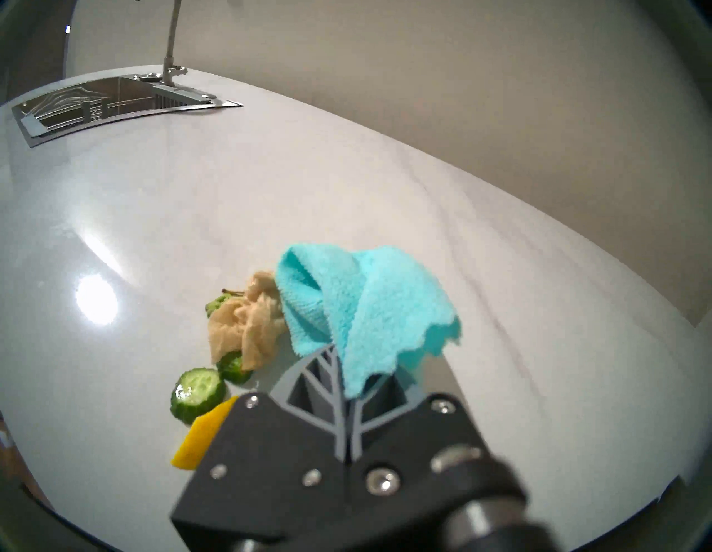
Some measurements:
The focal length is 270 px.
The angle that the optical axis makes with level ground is 39 deg.
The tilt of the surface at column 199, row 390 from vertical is 81 deg.
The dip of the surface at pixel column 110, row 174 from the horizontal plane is 0 deg.
